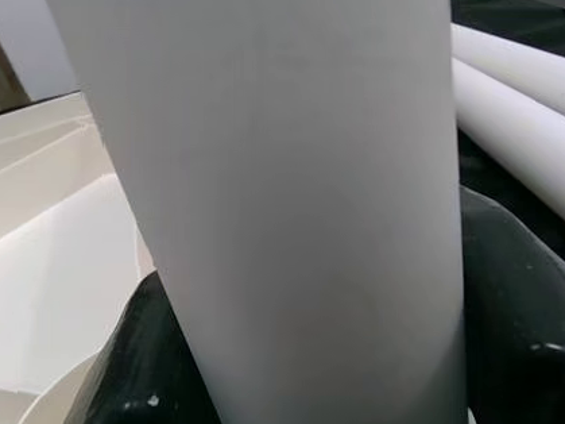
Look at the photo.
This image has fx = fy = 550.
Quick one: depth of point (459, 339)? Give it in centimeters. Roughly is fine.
I'd say 6 cm.
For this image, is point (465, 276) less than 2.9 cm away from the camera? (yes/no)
No.
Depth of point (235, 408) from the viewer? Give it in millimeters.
64 mm from the camera.
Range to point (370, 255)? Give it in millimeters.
Around 54 mm.
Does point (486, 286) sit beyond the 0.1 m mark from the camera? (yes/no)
No.
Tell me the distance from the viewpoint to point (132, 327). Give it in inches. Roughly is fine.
It's about 3 in away.
